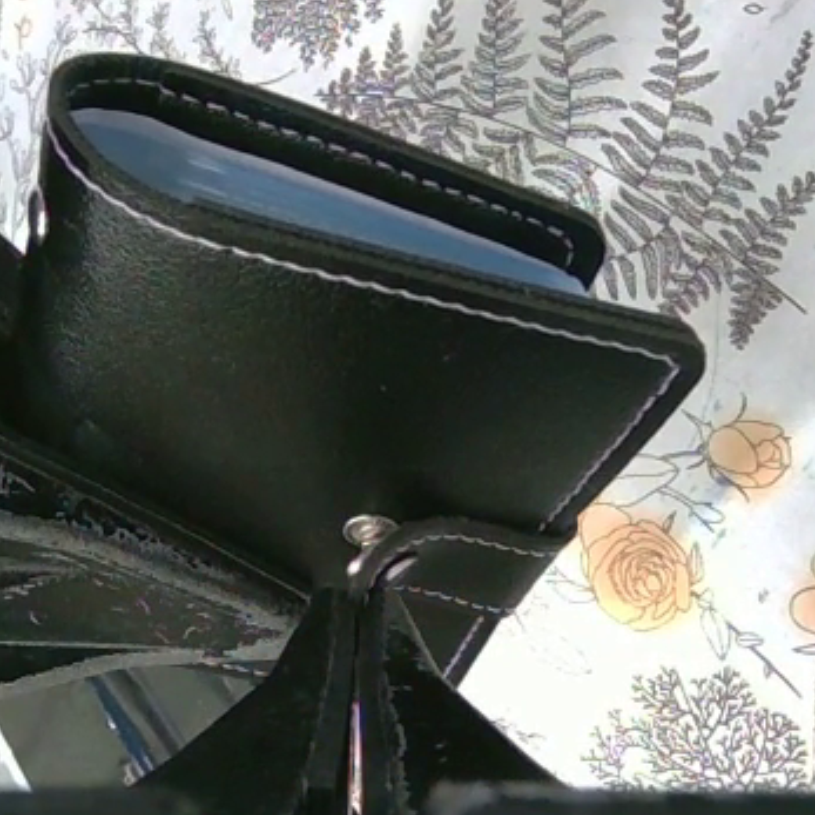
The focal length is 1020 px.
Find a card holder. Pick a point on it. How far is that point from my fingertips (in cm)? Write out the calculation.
Where the fingertips would meet: pixel (356, 611), depth ≈ 14.9 cm
Card holder: pixel (320, 346), depth ≈ 11.5 cm
Ahead = object depth - fingertip depth = 11.5 - 14.9 = -3.4 cm
Right of the fingertips ≈ -0.4 cm
Down from the fingertips ≈ -3.4 cm
Straight-line distance = sqrt(ahead^2 + right^2 + down^2) = sqrt((-3.4)^2 + (-0.4)^2 + (-3.4)^2) = 4.8 cm
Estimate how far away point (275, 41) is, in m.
0.33
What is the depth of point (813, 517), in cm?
22.7
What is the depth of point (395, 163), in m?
0.12
